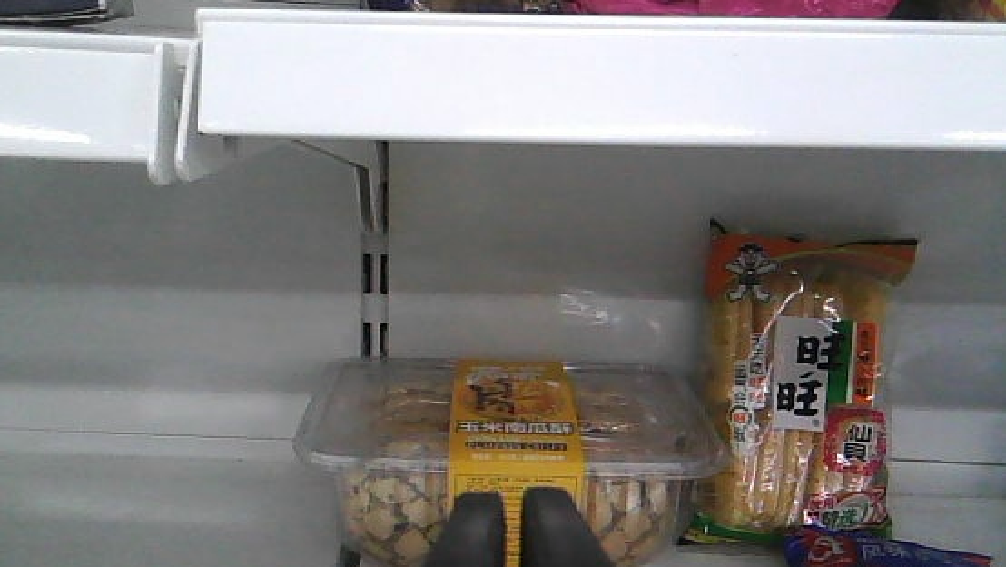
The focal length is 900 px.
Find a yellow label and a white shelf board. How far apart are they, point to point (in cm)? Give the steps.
Yellow label: at (514, 442), depth ≈ 48.6 cm
White shelf board: at (373, 75), depth ≈ 21.9 cm
Gap in the image plane ≈ 12.8 cm
Depth gap = 48.6 - 21.9 = 26.7 cm
Total distance = √(gap in the image plane² + depth gap²) = √(12.8² + 26.7²) = 29.6 cm
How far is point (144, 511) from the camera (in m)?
0.588
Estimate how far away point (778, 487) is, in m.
0.555
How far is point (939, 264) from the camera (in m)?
0.597
